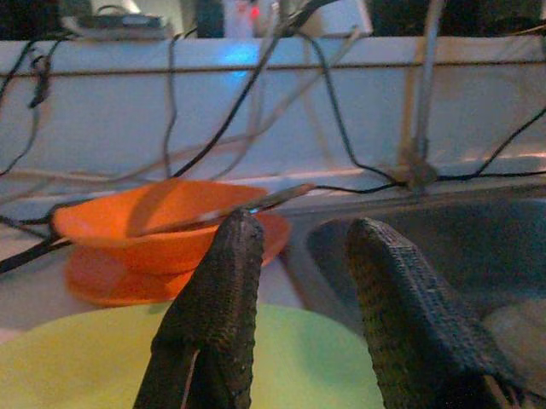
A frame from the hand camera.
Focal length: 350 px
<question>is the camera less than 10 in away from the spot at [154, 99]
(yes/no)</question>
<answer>no</answer>
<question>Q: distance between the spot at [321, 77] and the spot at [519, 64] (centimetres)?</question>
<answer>Estimated: 34.9 cm.</answer>
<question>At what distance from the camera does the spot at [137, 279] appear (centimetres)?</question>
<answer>That's 31.1 cm.</answer>
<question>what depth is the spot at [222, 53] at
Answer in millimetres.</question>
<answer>Estimated at 454 mm.</answer>
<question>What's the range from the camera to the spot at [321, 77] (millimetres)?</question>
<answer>About 503 mm from the camera.</answer>
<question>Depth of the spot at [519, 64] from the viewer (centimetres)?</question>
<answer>Somewhere near 56.1 cm.</answer>
